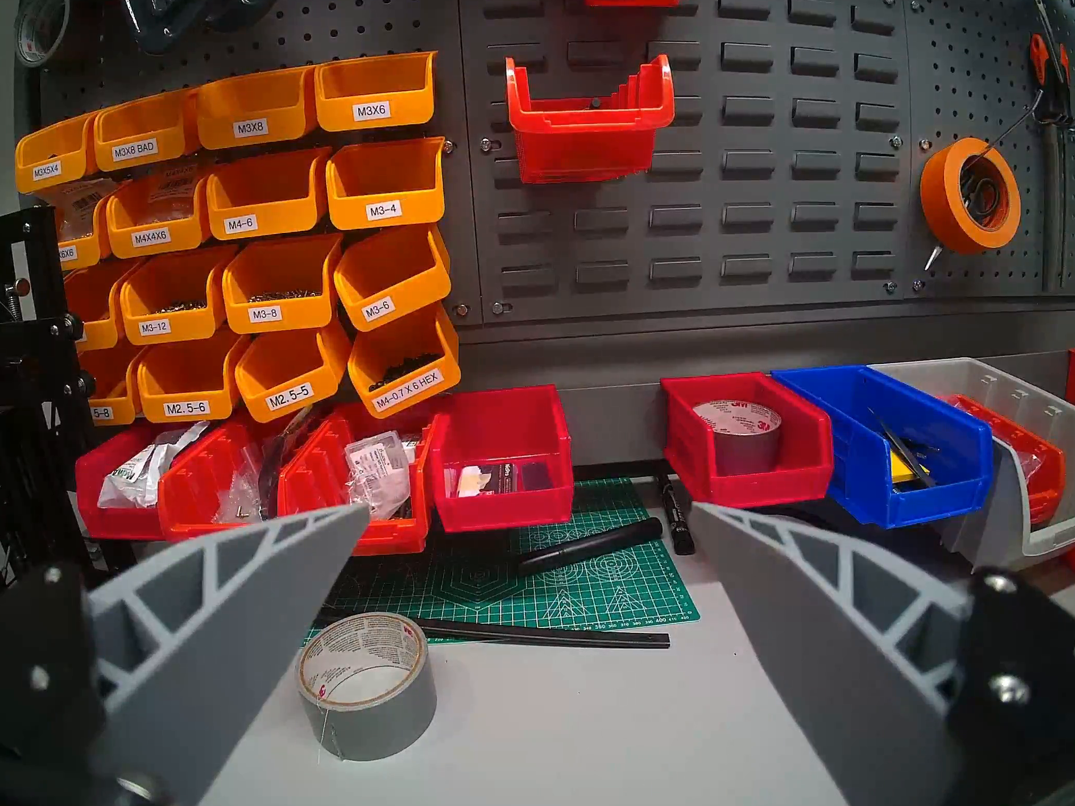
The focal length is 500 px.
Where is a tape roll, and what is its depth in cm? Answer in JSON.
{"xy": [364, 671], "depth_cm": 34.8}
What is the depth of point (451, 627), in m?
0.393
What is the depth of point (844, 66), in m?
0.440
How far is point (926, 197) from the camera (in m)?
0.458
